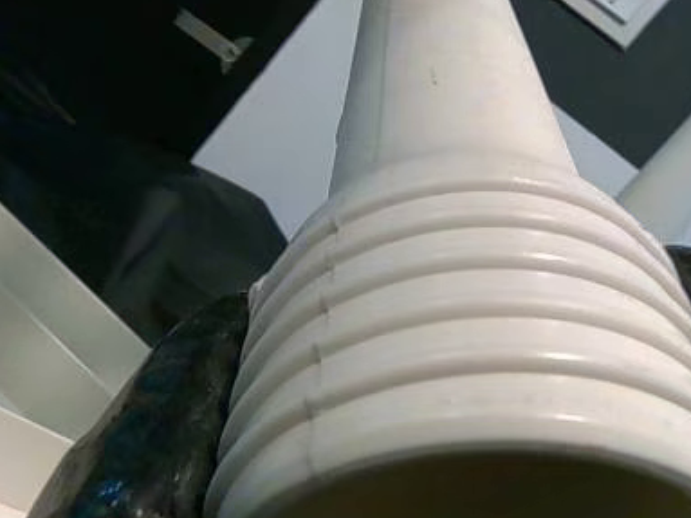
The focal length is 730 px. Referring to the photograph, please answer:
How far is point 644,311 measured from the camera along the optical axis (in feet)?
0.201

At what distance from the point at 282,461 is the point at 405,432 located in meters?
0.010

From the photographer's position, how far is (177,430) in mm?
67

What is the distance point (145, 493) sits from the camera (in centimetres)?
6.2

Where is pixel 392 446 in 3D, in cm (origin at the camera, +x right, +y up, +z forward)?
(0.3, -1.3, 5.3)

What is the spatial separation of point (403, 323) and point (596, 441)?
0.017 meters

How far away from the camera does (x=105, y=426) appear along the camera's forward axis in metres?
0.068

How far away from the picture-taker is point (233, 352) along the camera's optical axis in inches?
2.98

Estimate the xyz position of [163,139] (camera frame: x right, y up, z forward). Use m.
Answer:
(-0.217, 0.143, 0.881)

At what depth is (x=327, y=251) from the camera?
67mm

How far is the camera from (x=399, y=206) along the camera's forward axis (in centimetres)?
6.7

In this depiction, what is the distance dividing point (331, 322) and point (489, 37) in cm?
6.3

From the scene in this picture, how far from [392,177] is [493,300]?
18 millimetres

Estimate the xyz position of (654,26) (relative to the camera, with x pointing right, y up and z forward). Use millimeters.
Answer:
(346, 261, 779)

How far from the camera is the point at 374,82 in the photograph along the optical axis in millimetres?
99

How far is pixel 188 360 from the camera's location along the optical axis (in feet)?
0.242
